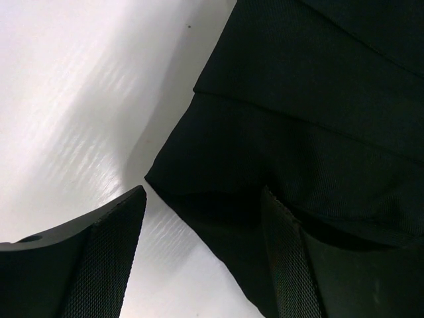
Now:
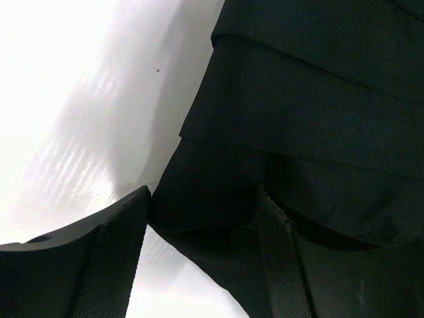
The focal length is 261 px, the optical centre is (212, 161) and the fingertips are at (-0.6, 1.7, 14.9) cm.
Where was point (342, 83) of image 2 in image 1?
[364, 50]
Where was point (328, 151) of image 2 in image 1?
[343, 122]
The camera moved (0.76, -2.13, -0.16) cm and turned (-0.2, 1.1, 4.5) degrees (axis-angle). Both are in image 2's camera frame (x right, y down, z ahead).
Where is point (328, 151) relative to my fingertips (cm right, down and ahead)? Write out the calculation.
Match in image 1: (343, 122)
Lens distortion: small
Corrected for the turn = (343, 122) rotated by (0.2, -1.1, -4.5) degrees = (333, 112)
Shift in y = 112 - 151 = -39 px
Pixels from centre = 112 - 161 = -49 px
Depth = (focal length · move down - pixels from centre · move ahead) / shift = (261 · (-2.13) - (-49) · (-0.16)) / (-39) = (-555.93 - 7.84) / (-39) = -563.77 / (-39) = 14.5 cm
Right of the camera = (x - centre x) · depth / focal length = (328 - 212) · 14.5 / 261 = 6.4 cm
Down from the camera = (y - centre y) · depth / focal length = (151 - 161) · 14.5 / 261 = -0.6 cm
Offset = (right, down, depth) - fingertips = (6.4, -0.6, 14.5) - (-0.6, 1.7, 14.9) = (7.0, -2.3, -0.4) cm
Would closing now pinch that exact spot? no
